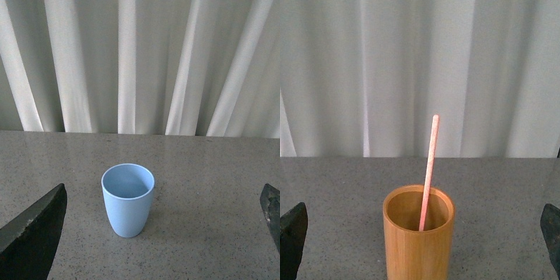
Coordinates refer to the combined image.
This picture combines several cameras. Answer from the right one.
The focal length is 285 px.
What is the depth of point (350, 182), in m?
0.59
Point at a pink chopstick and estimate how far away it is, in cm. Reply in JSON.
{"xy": [430, 166], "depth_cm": 35.0}
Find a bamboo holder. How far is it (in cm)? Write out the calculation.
Pixel: (418, 258)
Opposite edges: (385, 244), (451, 244)
Size in the image = 451 - 385 = 66 px
True size ≈ 7.6 cm
Distance = focal length × true size / size in the image = 285 × 7.6 / 66 = 32.8 cm
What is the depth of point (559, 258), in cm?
8.9
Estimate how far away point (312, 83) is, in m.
0.59
